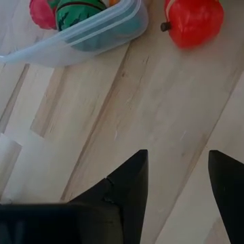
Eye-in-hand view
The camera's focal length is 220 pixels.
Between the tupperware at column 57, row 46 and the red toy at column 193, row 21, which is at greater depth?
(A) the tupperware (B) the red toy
(A) the tupperware
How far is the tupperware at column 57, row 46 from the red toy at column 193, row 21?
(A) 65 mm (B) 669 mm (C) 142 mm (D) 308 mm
(C) 142 mm
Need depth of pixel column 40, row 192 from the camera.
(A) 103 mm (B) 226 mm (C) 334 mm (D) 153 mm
(C) 334 mm
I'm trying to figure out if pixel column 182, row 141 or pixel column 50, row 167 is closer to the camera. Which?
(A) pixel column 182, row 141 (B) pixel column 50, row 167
(A) pixel column 182, row 141
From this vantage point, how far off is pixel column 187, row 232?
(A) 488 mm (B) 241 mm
(B) 241 mm
